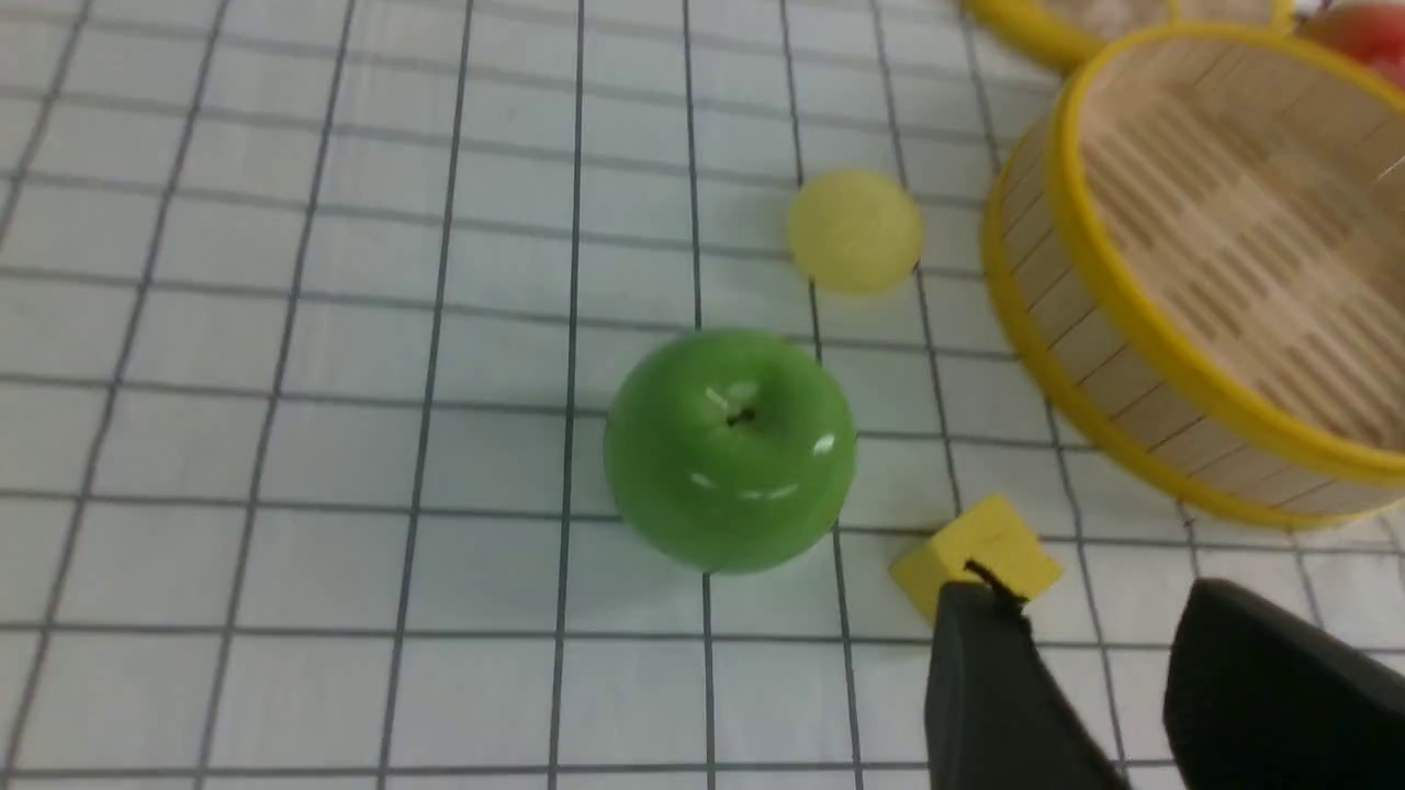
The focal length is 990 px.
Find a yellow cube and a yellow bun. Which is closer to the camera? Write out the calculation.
Yellow cube: at (988, 543), depth ~ 32.5 cm
Yellow bun: at (855, 229), depth ~ 38.0 cm
Compare the depths: 32.5 < 38.0
Closer: yellow cube
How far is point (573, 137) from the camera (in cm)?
41.0
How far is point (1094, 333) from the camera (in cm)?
36.8
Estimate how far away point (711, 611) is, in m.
0.331
